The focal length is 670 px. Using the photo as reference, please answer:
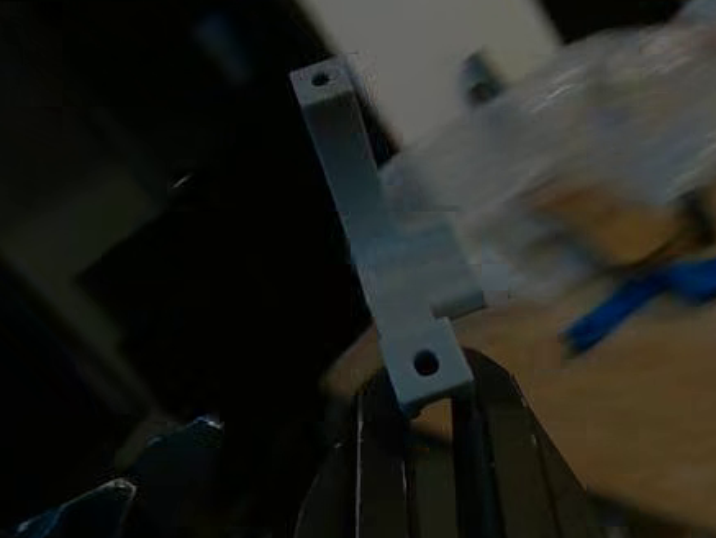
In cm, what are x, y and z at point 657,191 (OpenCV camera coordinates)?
(16.8, -4.4, 37.0)

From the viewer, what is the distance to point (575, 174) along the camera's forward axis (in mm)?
414

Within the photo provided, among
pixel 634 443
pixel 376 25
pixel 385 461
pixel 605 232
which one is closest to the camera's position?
pixel 385 461

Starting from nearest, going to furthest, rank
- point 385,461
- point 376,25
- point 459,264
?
1. point 385,461
2. point 459,264
3. point 376,25

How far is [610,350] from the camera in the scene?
1.000ft

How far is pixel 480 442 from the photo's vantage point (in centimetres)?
8.1

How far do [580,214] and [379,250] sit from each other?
0.993 feet

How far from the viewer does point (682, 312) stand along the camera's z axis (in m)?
0.295

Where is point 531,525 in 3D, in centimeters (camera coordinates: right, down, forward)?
(1.8, 2.7, 6.9)

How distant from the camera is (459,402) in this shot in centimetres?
9.1

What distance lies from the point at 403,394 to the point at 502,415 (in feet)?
0.042

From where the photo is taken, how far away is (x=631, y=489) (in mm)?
233

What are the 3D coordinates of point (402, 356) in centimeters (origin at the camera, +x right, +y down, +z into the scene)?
(0.6, 1.2, 9.2)

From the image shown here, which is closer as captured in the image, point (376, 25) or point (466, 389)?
point (466, 389)

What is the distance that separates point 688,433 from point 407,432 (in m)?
0.190

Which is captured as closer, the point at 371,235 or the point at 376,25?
the point at 371,235

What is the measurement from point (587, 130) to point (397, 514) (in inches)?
14.60

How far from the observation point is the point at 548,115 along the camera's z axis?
0.416 meters

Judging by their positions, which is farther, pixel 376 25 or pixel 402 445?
pixel 376 25

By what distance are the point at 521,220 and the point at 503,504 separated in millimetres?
363

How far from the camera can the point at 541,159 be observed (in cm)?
42.4

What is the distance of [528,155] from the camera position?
42.8cm
